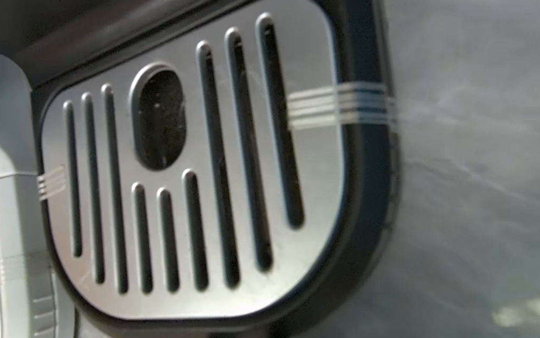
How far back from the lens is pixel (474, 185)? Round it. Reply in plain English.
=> The camera is 9 cm from pixel (474, 185).
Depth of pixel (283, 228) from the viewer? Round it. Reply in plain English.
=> Close to 8 cm.
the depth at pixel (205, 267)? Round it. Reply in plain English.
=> It's about 9 cm away.
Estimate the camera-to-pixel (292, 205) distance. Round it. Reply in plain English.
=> Its depth is about 8 cm.
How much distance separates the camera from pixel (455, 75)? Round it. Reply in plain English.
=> Depth: 9 cm.
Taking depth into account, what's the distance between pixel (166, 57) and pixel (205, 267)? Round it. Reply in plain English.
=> I get 5 cm.
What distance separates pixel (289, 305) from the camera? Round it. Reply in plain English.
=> About 8 cm from the camera.
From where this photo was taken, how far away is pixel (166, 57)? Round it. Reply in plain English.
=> It's 9 cm away.
